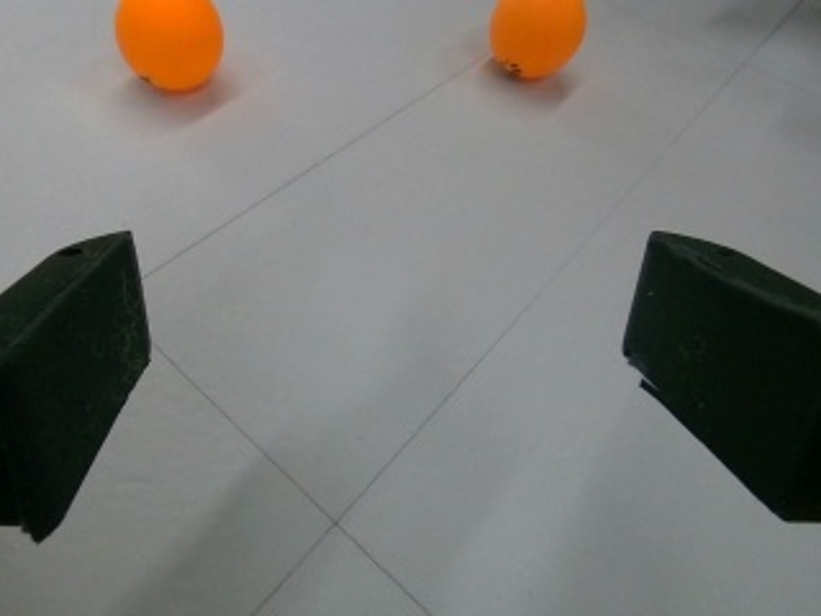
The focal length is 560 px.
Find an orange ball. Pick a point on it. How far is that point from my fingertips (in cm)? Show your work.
Where the fingertips would meet: at (375, 284), depth ≈ 10.8 cm
Orange ball: at (168, 29), depth ≈ 20.0 cm
Ahead = object depth - fingertip depth = 20.0 - 10.8 = 9.2 cm
Right of the fingertips ≈ -7.1 cm
Down from the fingertips ≈ -9.6 cm
Distance = √(ahead² + right² + down²) = √(9.2² + (-7.1)² + (-9.6)²) = 15.1 cm
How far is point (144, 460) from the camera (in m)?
0.138
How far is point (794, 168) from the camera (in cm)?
23.5
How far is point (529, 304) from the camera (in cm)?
17.8
